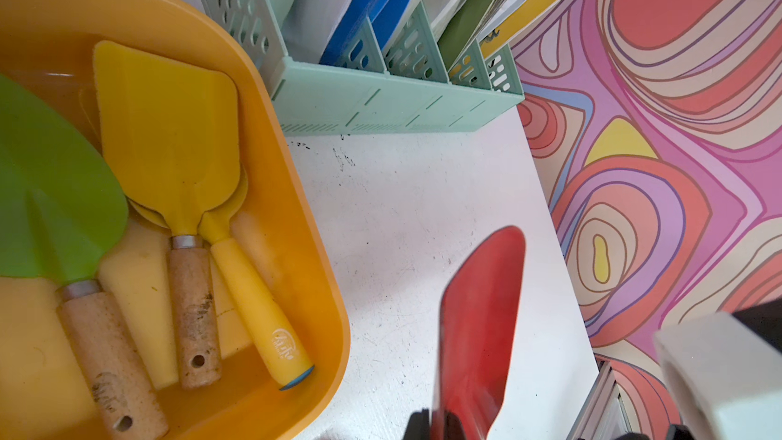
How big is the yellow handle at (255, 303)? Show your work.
True span ~ 10.1 cm
Edges: (221, 241), (298, 382)
Span in pixels = sqrt((298 - 221)**2 + (382 - 241)**2) = 161 px
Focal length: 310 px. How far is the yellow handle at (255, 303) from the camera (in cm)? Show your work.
Distance from the camera = focal length * true span / span in pixels = 310 * 10.1 / 161 = 19.4 cm
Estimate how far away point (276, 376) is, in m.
0.200
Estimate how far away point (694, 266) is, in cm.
53.2
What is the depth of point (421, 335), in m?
0.336
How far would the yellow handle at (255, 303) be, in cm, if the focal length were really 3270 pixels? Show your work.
Distance from the camera = focal length * true span / span in pixels = 3270 * 10.1 / 161 = 205.1 cm
